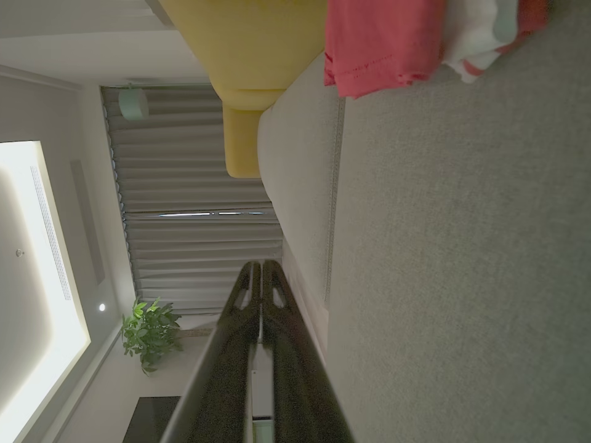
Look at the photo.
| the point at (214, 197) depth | 145.4 in |
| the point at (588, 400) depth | 4.3 in |
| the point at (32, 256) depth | 98.9 in |
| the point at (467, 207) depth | 6.6 in |
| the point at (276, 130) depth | 45.8 in |
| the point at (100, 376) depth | 114.9 in |
